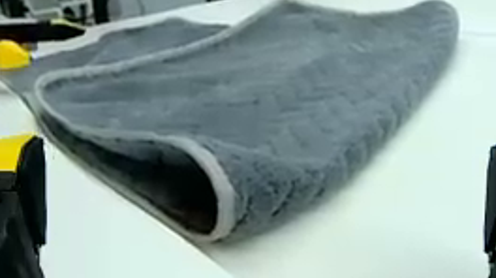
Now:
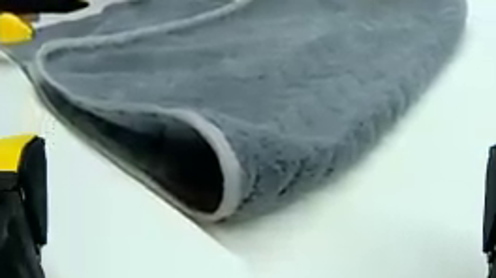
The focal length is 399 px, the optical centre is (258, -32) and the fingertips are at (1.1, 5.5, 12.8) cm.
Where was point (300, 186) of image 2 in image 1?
[292, 207]
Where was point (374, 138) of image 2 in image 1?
[366, 157]
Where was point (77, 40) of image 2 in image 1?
[76, 70]
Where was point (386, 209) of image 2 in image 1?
[382, 223]
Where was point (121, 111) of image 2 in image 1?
[118, 139]
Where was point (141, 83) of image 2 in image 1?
[138, 111]
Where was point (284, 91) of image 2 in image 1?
[278, 114]
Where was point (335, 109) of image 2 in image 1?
[327, 131]
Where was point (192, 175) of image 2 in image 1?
[188, 199]
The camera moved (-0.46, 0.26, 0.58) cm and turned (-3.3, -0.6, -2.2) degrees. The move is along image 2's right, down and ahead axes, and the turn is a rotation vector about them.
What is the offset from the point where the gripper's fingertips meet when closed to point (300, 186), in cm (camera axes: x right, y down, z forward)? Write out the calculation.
Match in image 1: (292, 207)
Lens distortion: too large to triangulate
Depth by eye ≈ 14.3 cm
Right of the camera ≈ 1.7 cm
Down from the camera ≈ 8.8 cm
Offset = (right, down, depth) − fingertips = (1.7, 8.8, 14.3) − (1.1, 5.5, 12.8) = (0.6, 3.3, 1.5) cm
Between the fingers? no
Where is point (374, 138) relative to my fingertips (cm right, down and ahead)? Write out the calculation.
Match in image 1: (366, 157)
Lens distortion: too large to triangulate
Depth by eye ≈ 18.3 cm
Right of the camera ≈ 5.9 cm
Down from the camera ≈ 8.6 cm
Offset = (right, down, depth) − fingertips = (5.9, 8.6, 18.3) − (1.1, 5.5, 12.8) = (4.8, 3.1, 5.5) cm
Between the fingers? no
